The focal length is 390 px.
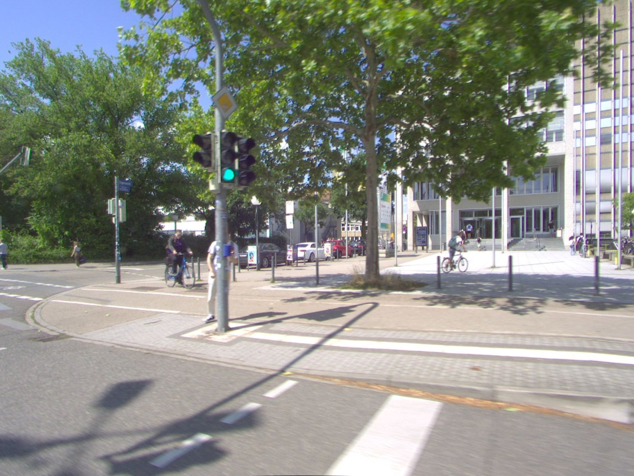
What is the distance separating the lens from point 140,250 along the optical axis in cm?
3157

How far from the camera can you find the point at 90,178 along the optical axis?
98.1ft

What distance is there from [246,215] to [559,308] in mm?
38092

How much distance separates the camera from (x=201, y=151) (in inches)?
242

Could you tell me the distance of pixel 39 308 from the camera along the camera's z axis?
9140 mm

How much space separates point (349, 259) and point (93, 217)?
20.2 metres

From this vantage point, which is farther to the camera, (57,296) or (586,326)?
(57,296)

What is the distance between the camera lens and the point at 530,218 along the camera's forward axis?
147 feet

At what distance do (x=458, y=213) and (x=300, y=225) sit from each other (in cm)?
3049

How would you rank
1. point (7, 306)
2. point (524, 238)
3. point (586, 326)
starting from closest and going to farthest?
point (586, 326) → point (7, 306) → point (524, 238)

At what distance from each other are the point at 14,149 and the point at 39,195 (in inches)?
153

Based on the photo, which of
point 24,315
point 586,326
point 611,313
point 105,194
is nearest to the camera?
point 586,326

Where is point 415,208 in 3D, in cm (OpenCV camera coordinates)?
(1248, -361, 5013)

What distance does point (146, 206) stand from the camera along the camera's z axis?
37.3 metres

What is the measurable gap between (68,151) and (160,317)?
893 inches

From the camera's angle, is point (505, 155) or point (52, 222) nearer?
point (505, 155)

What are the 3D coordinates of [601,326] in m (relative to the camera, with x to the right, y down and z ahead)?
(3.94, 1.18, 5.58)

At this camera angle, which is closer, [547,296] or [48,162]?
[547,296]

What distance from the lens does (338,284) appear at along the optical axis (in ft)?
39.8

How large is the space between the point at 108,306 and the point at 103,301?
0.90 metres

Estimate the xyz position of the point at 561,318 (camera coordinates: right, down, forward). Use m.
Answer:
(3.78, 1.20, 6.19)

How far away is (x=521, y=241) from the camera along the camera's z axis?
41.8 meters

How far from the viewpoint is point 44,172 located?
85.7 ft
